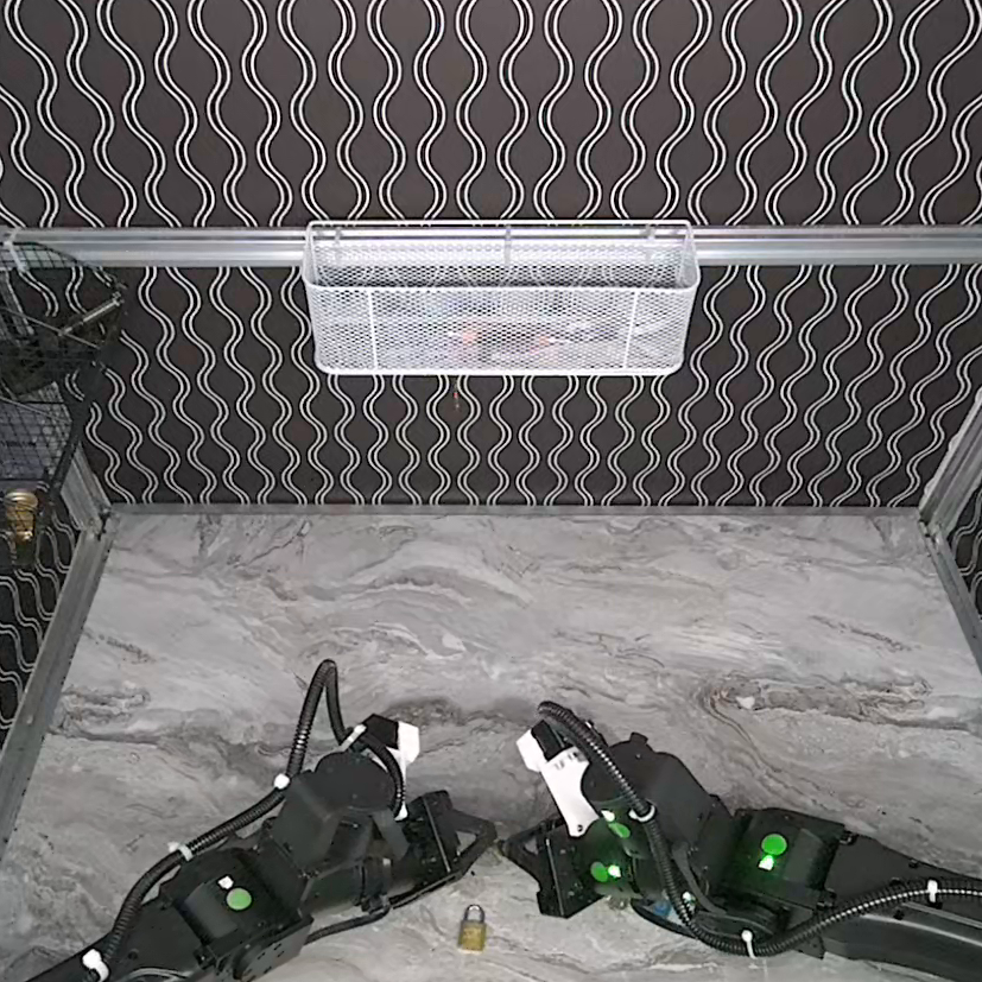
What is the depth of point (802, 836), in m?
0.560
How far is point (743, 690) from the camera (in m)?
1.041
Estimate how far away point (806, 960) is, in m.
0.549
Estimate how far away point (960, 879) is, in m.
0.509
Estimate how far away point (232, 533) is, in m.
1.203
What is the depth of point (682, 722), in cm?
101.9
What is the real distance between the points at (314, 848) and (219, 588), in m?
0.627
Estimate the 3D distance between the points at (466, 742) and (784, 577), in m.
0.483
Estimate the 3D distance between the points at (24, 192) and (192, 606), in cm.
49.1
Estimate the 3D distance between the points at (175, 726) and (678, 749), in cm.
57.3
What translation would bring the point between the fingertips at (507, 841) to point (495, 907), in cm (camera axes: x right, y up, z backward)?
-0.7, -9.7, -11.7
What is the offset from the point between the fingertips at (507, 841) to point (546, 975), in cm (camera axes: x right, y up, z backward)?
4.1, -14.9, -8.0
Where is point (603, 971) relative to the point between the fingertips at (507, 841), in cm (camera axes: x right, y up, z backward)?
9.5, -14.7, -8.3
